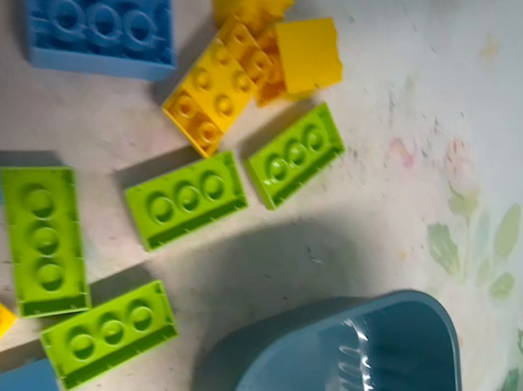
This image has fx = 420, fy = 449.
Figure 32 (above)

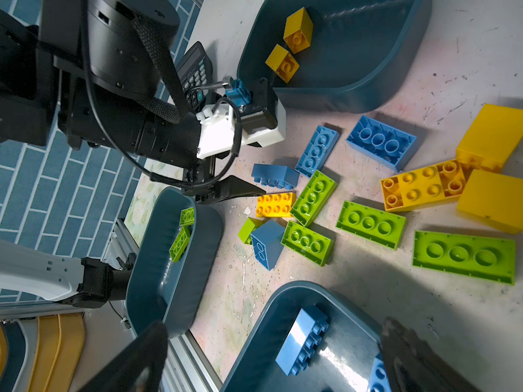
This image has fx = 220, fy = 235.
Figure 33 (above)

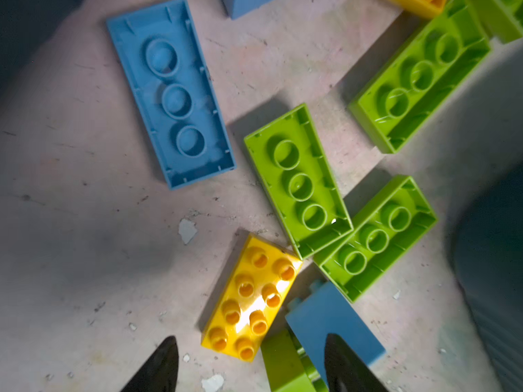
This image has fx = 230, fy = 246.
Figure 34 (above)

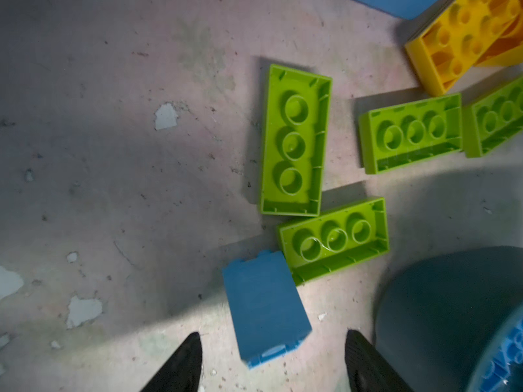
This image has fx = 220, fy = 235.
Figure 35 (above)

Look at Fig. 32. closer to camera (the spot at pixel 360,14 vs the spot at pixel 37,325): spot at pixel 37,325
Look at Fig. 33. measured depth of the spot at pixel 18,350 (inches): 23.6
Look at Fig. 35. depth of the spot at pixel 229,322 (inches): 4.7
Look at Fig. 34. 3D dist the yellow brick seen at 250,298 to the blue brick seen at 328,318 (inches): 1.7
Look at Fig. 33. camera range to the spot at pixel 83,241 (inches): 28.7
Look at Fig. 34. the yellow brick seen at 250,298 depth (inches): 4.8
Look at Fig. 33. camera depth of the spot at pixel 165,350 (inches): 3.7
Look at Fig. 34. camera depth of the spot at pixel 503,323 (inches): 4.7
